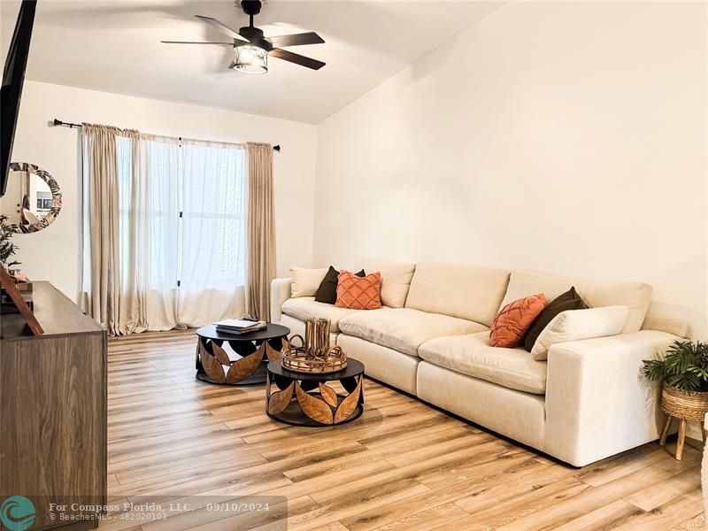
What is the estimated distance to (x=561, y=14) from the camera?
3652 millimetres

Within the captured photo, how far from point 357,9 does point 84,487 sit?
361 cm

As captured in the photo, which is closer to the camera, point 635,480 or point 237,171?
point 635,480

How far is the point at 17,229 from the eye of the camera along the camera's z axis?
4992mm

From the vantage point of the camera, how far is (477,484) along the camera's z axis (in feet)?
7.68

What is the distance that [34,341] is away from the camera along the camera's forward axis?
5.86 ft

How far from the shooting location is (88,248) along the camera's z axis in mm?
5289

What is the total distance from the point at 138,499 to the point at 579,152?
11.0 feet

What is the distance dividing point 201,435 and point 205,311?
11.2 ft

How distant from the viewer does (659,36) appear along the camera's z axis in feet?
10.1

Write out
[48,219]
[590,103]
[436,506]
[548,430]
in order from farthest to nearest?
[48,219] > [590,103] > [548,430] > [436,506]

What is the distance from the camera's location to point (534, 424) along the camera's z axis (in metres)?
2.66

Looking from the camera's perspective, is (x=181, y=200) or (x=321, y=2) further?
(x=181, y=200)

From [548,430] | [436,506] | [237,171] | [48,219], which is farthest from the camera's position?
[237,171]

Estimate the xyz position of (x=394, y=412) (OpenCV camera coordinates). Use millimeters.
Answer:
(258, 943, 3264)

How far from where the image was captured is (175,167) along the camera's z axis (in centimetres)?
577

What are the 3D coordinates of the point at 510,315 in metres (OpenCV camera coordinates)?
(0.97, 0.31, 3.18)

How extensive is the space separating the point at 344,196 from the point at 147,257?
7.73ft

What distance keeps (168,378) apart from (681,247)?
3587 mm

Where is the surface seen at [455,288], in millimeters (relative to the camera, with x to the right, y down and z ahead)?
(838, 187, 4215)

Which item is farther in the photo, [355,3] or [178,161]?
[178,161]

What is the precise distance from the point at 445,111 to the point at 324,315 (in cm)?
216

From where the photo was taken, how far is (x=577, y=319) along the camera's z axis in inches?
105
